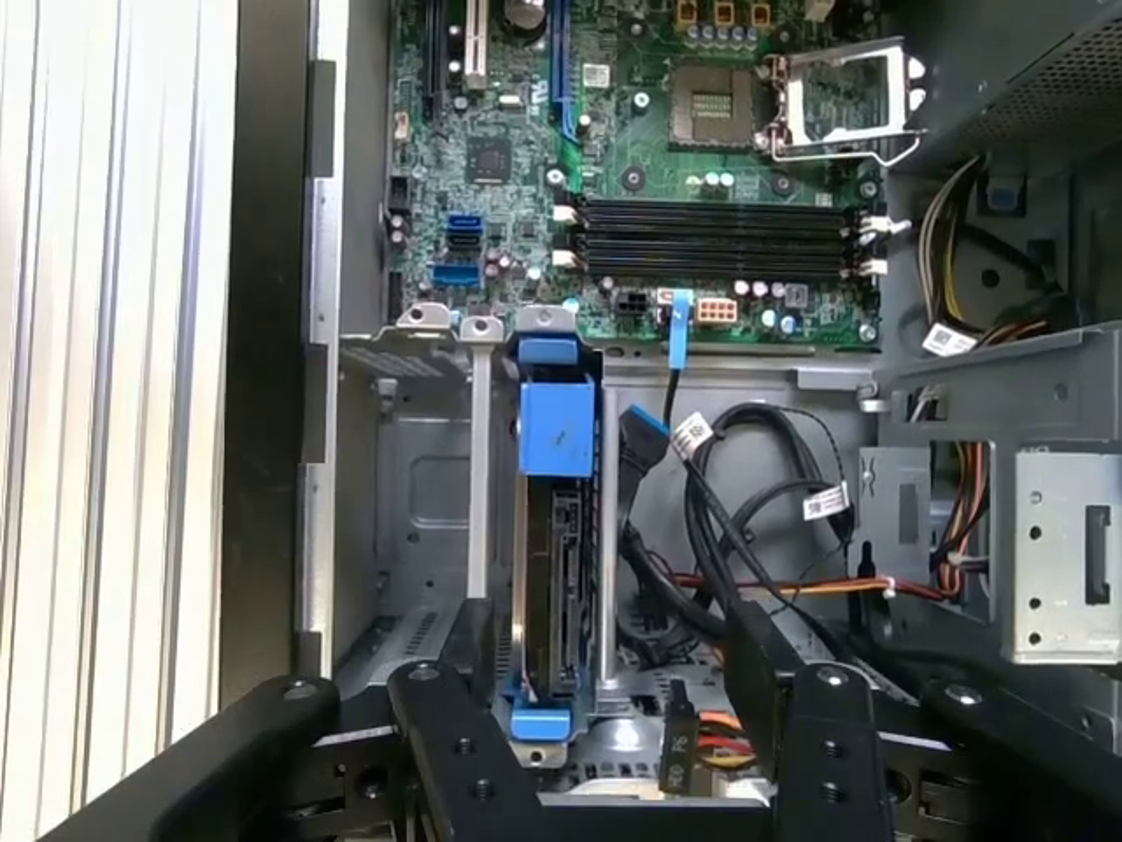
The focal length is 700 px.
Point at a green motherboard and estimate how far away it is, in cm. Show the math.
Position in the image: (660, 118)
Edges: (391, 173), (877, 173)
Size in the image = 877 − 391 = 486 px
Real size ≈ 24.1 cm
Distance from the camera = focal length × real size ÷ size in the image = 700 × 24.1 ÷ 486 = 34.7 cm
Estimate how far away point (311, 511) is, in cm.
18.4
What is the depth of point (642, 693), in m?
0.28
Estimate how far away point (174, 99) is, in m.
0.35
